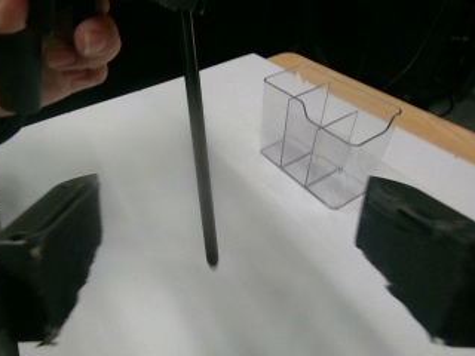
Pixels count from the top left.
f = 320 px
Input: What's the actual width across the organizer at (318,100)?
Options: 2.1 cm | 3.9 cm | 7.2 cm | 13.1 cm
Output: 13.1 cm
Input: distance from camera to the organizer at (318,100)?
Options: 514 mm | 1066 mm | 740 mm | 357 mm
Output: 357 mm
